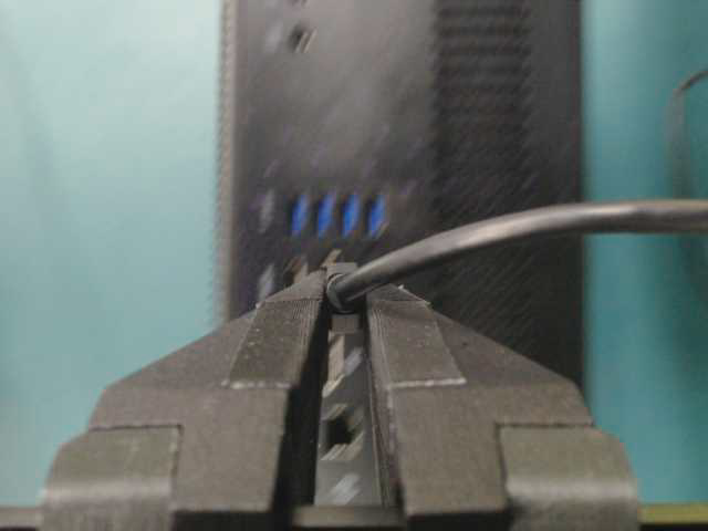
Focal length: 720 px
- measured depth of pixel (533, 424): 3.3 inches
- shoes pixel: not found
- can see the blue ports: yes
